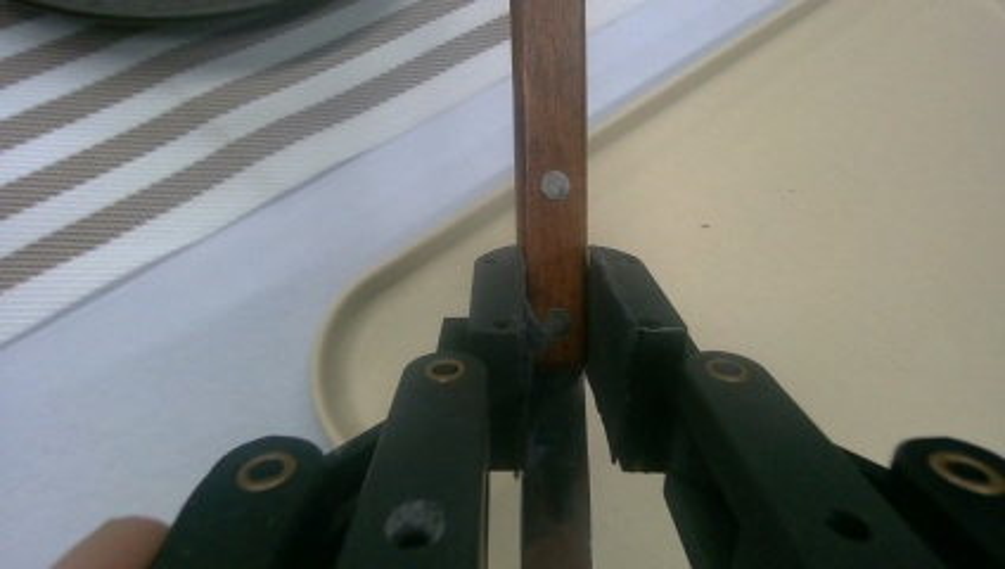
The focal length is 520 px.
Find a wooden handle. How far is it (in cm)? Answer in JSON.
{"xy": [548, 124], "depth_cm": 9.4}
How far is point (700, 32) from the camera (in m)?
0.226
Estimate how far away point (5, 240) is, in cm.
15.4
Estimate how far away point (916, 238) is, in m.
0.207
